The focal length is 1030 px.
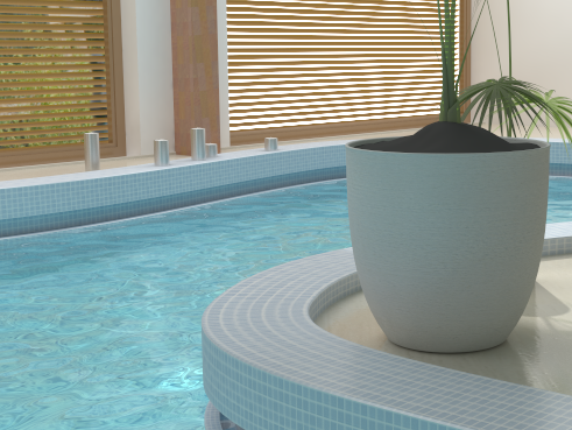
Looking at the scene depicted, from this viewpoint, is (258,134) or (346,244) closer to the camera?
(346,244)

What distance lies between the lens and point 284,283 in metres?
3.90

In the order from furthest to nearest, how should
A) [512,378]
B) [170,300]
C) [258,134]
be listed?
[258,134], [170,300], [512,378]

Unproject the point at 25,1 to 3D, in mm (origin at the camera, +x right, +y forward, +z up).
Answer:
(-2217, 9039, 1825)

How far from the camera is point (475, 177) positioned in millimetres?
2994

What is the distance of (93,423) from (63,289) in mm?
2045

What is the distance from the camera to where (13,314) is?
496cm

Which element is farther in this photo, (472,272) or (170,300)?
(170,300)

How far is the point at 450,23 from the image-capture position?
3.21 meters

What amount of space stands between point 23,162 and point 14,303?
3944 millimetres

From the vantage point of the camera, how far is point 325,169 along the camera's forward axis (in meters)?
9.66

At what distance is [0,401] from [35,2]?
238 inches

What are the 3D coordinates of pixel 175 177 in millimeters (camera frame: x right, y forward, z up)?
(-832, 7944, 284)

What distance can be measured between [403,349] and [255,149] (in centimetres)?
604

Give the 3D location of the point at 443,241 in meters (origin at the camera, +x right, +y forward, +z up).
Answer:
(0.47, 3.04, -0.08)

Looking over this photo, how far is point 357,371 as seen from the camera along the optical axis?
282cm

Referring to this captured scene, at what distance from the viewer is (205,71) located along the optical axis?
948 centimetres

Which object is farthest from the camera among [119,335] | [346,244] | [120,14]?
[120,14]

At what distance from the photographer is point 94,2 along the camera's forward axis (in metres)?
9.49

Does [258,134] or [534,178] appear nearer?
[534,178]

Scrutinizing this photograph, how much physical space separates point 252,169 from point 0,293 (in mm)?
3614

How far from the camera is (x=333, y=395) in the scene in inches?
104

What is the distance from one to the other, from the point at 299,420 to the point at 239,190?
6069 mm
